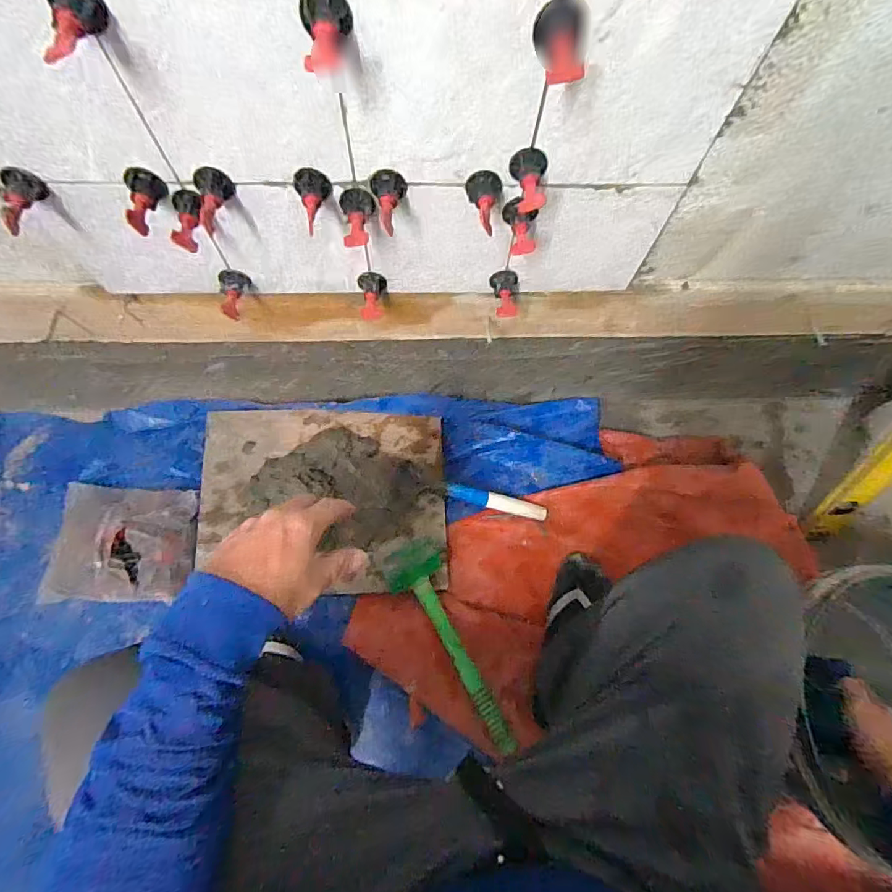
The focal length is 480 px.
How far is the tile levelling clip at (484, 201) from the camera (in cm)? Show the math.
Edge pixels: (465, 182), (492, 235)
Real span ≈ 5.2 cm
Span in the image = √((492 − 465)² + (235 − 182)²) = 59 px
Depth = focal length × real span ÷ span in the image = 480 × 5.2 ÷ 59 = 42.3 cm
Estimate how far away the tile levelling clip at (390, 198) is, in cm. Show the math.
Edge pixels: (374, 172), (393, 235)
Real span ≈ 5.7 cm
Span in the image = √((393 − 374)² + (235 − 172)²) = 66 px
Depth = focal length × real span ÷ span in the image = 480 × 5.7 ÷ 66 = 41.5 cm
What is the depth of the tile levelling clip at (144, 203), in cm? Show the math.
Edge pixels: (144, 168), (144, 236)
Real span ≈ 5.7 cm
Span in the image = 236 − 168 = 68 px
Depth = focal length × real span ÷ span in the image = 480 × 5.7 ÷ 68 = 40.2 cm
